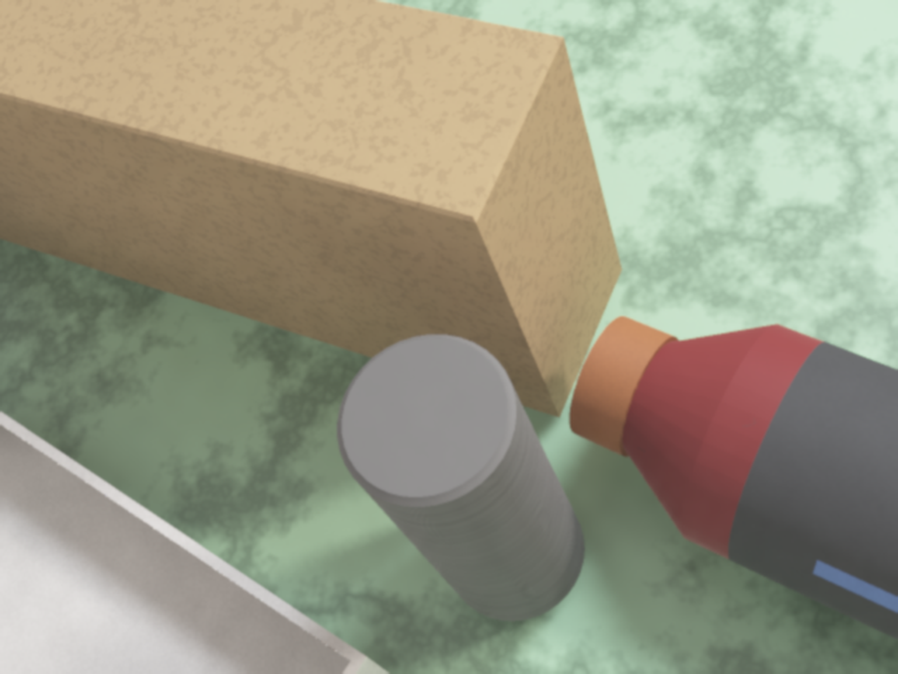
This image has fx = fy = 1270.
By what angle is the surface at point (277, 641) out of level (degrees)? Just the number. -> 0
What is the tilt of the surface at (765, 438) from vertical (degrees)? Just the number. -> 75
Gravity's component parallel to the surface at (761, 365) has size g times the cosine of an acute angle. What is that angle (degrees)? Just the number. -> 73
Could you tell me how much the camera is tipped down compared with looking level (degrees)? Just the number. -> 60
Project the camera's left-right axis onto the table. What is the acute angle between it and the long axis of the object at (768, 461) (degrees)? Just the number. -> 31
